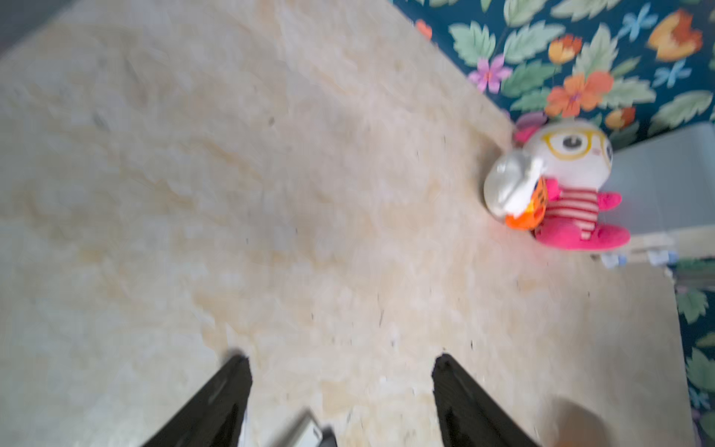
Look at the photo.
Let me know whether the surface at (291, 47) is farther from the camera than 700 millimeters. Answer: No
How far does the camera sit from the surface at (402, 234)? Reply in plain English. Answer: Relative to the camera, the surface at (402, 234) sits at a depth of 289 millimeters.
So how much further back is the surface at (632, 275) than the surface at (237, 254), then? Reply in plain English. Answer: The depth offset of the surface at (632, 275) relative to the surface at (237, 254) is 324 millimeters.
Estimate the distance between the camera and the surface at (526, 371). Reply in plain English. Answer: The estimated depth of the surface at (526, 371) from the camera is 329 millimeters.
